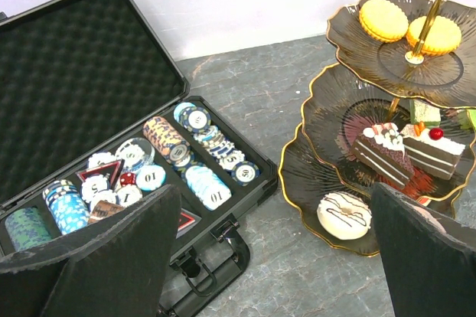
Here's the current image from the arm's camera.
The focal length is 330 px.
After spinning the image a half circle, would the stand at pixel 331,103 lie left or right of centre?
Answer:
left
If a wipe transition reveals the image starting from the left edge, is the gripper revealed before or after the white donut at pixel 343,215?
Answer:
before
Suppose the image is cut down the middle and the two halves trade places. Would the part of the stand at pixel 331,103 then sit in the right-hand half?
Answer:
no
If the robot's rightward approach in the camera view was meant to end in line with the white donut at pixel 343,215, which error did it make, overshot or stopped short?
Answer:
stopped short
